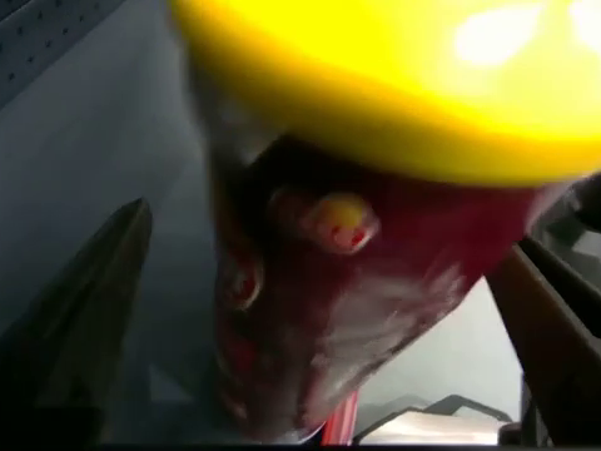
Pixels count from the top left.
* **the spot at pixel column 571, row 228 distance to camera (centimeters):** 49.9
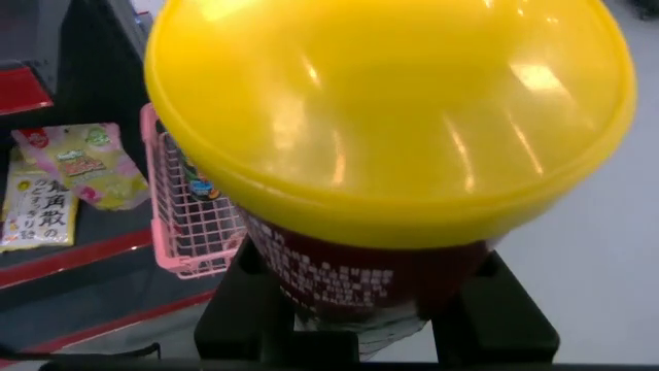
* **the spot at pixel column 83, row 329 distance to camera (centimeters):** 98.5
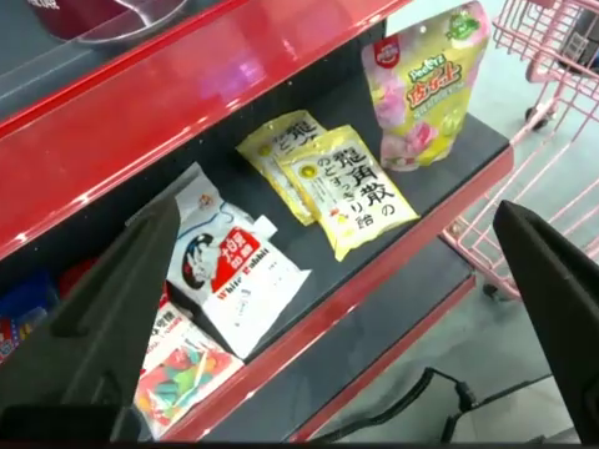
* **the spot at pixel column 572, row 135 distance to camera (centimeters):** 116.9
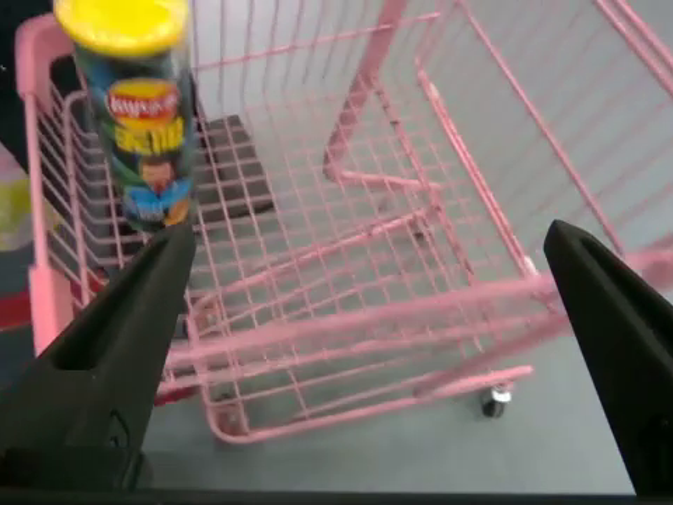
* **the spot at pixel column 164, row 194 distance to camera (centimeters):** 37.0
